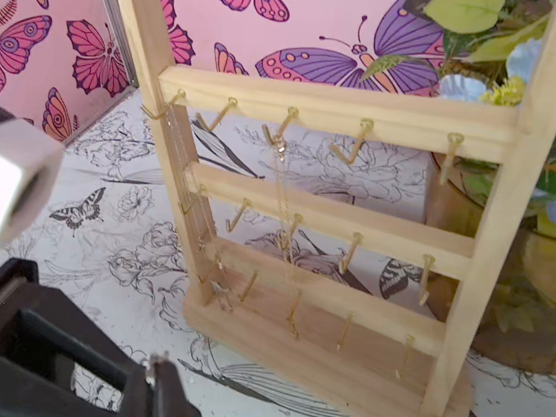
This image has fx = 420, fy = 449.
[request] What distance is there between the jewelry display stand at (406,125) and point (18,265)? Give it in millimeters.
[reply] 202
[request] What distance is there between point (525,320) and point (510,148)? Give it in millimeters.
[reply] 209
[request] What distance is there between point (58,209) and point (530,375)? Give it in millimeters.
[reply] 545
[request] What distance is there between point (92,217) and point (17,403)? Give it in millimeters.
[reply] 477
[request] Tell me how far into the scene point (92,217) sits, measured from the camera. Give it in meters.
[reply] 0.558
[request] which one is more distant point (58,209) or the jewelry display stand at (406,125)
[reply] point (58,209)
